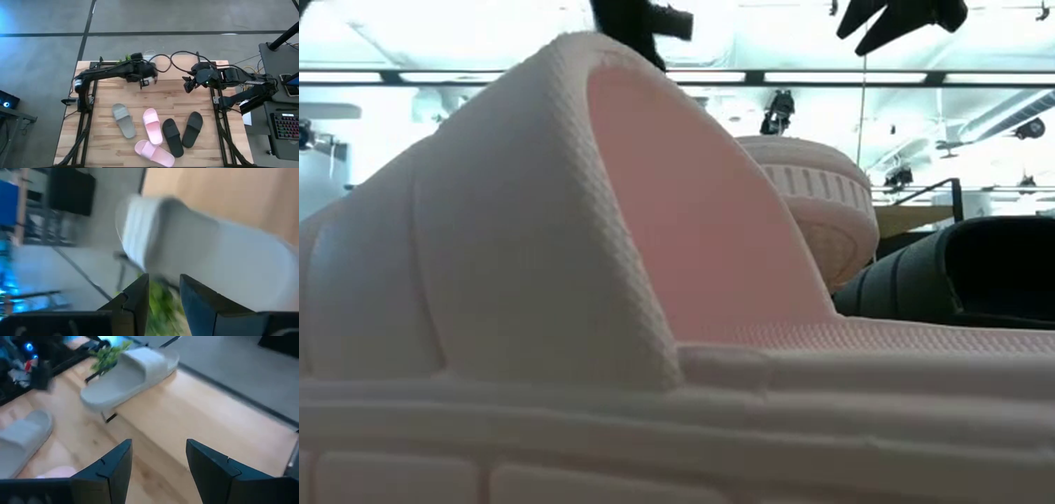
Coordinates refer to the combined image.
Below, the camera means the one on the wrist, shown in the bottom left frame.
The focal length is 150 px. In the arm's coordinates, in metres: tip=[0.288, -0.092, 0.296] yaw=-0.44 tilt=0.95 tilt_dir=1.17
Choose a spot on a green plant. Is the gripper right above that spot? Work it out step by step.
Green plant: pixel (109, 352)
Where the gripper would land: (161, 488)
Gap right in the picture ~ -0.139 m
Gap up in the picture ~ 0.379 m
Picture right, in the arm's axes = (cos(yaw), sin(yaw)) = (cos(-0.44), sin(-0.44)) = (0.905, -0.426)
Picture up, in the arm's axes = (-sin(yaw), cos(yaw)) = (0.426, 0.905)
Move = gap right * picture right + gap up * picture up = -0.139 * (0.905, -0.426) + 0.379 * (0.426, 0.905) = (0.036, 0.402) m
Goal = tip + move = (0.288, -0.092) + (0.036, 0.402) = (0.324, 0.310) m
Length of the move = sqrt(0.036**2 + 0.402**2) = 0.404 m
Lined up (within 0.02 m)? 0.404 >= 0.02, so no
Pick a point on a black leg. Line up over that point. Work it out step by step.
Black leg: pixel (109, 417)
Where the gripper would land: (161, 488)
Gap right in the picture ~ -0.157 m
Gap up in the picture ~ 0.239 m
Picture right, in the arm's axes = (cos(yaw), sin(yaw)) = (cos(-0.44), sin(-0.44)) = (0.905, -0.426)
Picture up, in the arm's axes = (-sin(yaw), cos(yaw)) = (0.426, 0.905)
Move = gap right * picture right + gap up * picture up = -0.157 * (0.905, -0.426) + 0.239 * (0.426, 0.905) = (-0.040, 0.283) m
Goal = tip + move = (0.288, -0.092) + (-0.040, 0.283) = (0.248, 0.191) m
Length of the move = sqrt((-0.040)**2 + 0.283**2) = 0.286 m
Already lined up (within 0.02 m)? 0.286 >= 0.02, so no
